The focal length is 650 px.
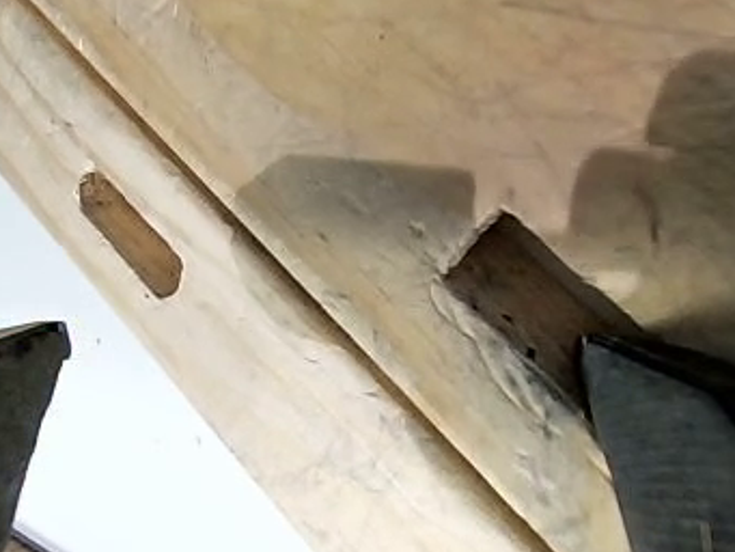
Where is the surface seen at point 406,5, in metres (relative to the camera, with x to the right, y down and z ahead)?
(0.005, -0.038, 0.096)

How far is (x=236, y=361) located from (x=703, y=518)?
0.079 metres

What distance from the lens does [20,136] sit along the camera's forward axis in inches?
5.48

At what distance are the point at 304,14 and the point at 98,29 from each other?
4.5 centimetres

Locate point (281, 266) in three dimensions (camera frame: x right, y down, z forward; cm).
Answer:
(-1.5, -0.2, 11.2)

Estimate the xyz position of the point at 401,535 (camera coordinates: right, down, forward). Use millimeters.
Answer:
(6, 44, 107)

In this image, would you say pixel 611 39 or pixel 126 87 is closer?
pixel 611 39

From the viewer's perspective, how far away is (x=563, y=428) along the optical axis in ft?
0.304

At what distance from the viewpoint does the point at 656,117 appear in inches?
3.29

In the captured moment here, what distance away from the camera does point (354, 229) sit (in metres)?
0.103

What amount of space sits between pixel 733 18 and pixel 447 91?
3.5 cm

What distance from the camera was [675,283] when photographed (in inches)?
3.40

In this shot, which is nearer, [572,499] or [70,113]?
[572,499]

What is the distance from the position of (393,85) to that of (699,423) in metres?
0.061

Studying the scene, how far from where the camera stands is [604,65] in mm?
85

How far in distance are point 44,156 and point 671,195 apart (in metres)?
0.119

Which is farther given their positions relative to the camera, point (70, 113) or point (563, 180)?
point (70, 113)

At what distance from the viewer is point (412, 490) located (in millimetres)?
104

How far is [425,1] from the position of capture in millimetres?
94

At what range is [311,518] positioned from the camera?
0.384 ft
